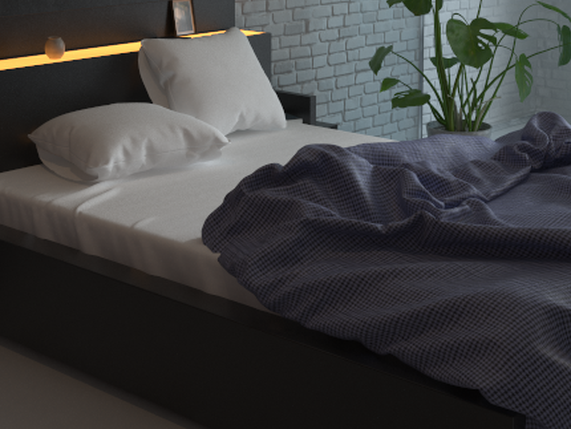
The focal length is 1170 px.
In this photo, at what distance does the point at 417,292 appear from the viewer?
2.71 metres

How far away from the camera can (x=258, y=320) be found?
295 centimetres

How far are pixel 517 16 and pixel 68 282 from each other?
3.25 metres

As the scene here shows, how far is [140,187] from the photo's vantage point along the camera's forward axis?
375 centimetres

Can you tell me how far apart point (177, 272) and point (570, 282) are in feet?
3.52

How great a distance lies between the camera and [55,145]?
12.9ft

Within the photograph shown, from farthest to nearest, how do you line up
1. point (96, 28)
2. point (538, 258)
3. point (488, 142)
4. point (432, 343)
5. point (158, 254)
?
point (96, 28) > point (488, 142) > point (158, 254) > point (538, 258) > point (432, 343)

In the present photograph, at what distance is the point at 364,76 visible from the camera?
5.93 metres

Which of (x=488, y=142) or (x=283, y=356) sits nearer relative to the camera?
(x=283, y=356)

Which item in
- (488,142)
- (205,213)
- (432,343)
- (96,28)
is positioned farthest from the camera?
(96,28)

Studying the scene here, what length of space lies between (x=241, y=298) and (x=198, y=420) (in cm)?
33

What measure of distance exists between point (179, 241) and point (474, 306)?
0.94 metres

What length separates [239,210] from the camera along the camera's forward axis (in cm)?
312

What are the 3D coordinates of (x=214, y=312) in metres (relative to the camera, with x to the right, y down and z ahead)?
(-0.18, 0.24, 3.00)

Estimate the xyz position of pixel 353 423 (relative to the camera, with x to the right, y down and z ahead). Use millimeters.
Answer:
(153, 460, 2753)

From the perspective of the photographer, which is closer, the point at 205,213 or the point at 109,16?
the point at 205,213

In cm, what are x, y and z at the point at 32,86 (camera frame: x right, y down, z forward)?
(-87, -44, 402)

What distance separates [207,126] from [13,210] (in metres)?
0.72

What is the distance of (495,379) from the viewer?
246cm

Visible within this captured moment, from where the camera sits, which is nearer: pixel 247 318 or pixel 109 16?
pixel 247 318

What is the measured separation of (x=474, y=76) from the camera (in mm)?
6079

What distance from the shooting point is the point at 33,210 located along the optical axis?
3596 mm

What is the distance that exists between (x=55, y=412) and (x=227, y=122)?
1438mm
